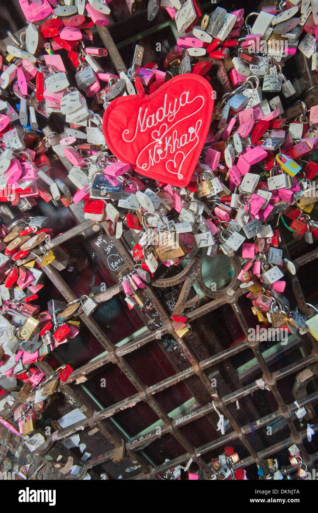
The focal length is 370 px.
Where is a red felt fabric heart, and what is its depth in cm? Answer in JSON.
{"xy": [162, 127], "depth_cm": 53.5}
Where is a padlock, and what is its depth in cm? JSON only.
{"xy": [106, 188], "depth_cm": 55.0}
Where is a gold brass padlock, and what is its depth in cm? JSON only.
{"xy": [169, 248], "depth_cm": 55.8}
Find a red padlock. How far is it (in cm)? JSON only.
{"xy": [39, 86], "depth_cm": 56.6}
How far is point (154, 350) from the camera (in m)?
0.791
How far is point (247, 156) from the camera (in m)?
0.549
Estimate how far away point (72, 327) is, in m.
0.694
